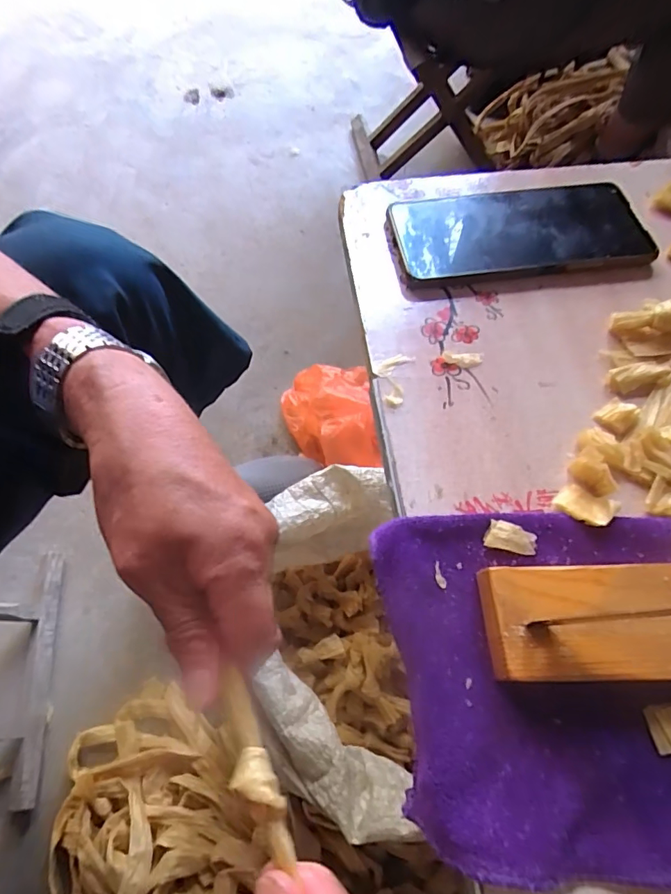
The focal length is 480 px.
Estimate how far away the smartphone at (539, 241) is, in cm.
32.9
